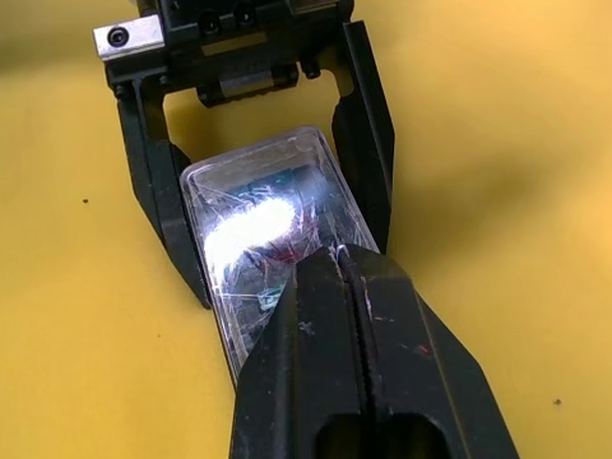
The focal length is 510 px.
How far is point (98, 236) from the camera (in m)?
0.157
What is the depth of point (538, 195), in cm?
15.4
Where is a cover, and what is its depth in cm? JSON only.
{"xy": [258, 222], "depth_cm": 12.0}
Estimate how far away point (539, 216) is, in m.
0.151
